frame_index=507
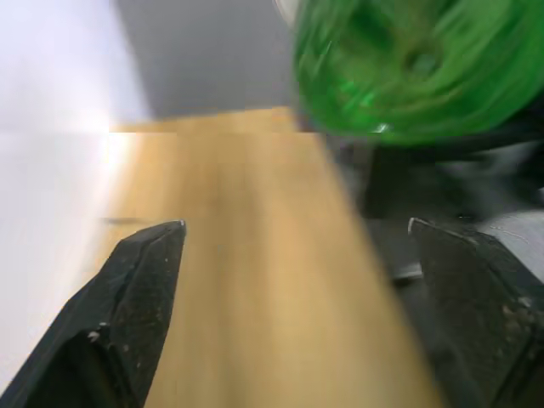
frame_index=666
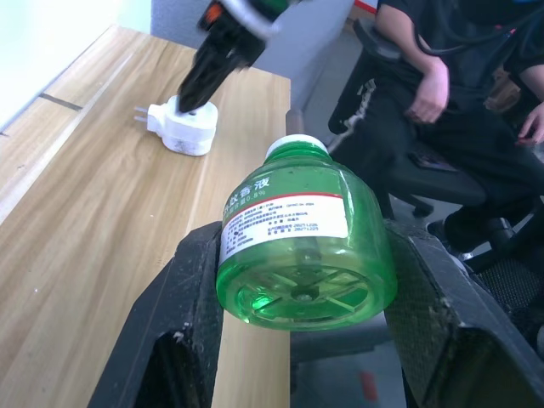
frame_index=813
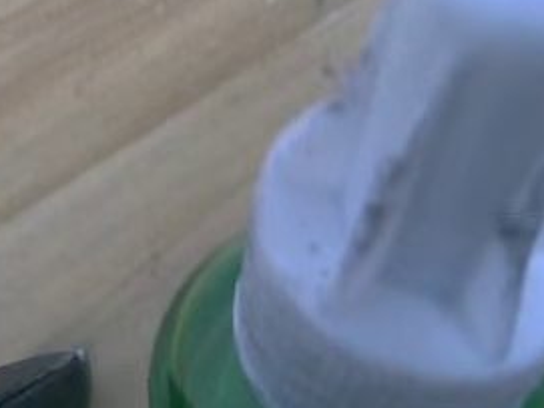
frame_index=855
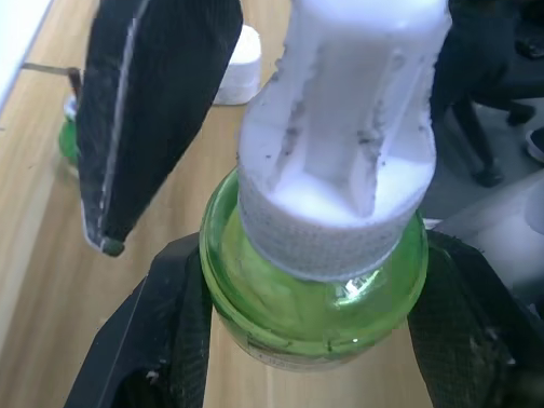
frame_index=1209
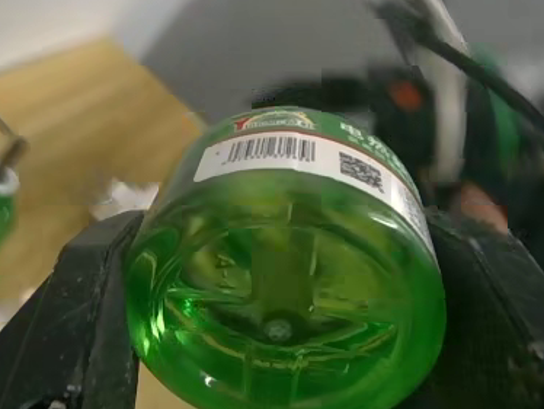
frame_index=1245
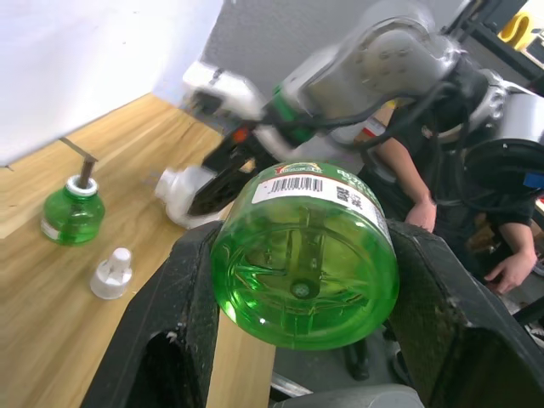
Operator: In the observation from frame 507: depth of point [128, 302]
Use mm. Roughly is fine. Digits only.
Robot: 63
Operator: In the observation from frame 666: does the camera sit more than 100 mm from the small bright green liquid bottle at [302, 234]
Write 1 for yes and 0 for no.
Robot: 0
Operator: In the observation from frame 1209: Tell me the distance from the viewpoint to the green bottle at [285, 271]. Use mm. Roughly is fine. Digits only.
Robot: 79
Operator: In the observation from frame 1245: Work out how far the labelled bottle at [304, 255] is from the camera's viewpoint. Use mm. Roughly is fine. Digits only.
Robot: 79
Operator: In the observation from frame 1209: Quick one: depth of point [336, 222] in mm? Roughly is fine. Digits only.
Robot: 74
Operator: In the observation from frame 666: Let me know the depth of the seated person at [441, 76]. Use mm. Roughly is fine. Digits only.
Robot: 868
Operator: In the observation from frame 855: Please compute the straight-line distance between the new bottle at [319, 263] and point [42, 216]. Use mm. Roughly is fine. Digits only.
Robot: 257
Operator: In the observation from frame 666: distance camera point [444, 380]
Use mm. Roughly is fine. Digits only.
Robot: 63
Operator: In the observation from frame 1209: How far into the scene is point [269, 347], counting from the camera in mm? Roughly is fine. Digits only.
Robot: 85
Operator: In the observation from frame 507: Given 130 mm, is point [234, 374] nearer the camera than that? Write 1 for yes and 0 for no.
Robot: 0
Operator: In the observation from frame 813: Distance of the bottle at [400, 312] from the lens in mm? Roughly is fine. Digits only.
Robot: 55
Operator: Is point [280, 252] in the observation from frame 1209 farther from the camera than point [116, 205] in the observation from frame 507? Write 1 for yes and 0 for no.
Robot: 0
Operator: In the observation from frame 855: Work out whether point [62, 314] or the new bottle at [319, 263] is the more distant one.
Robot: point [62, 314]
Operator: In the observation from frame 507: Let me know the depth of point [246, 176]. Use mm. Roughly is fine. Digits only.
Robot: 449
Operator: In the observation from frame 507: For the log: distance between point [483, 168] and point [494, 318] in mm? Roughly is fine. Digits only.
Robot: 920
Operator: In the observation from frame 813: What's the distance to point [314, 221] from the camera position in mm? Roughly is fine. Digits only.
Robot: 58
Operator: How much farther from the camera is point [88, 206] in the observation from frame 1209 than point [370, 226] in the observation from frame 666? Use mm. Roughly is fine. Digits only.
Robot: 312
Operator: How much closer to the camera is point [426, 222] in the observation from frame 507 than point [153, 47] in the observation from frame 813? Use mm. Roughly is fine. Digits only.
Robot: 50
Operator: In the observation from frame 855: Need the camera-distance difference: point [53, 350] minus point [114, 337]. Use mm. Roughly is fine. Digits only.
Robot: 158
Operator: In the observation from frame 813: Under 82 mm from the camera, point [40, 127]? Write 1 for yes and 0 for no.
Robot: 0
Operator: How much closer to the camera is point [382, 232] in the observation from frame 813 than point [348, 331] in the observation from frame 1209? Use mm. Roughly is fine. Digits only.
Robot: 28
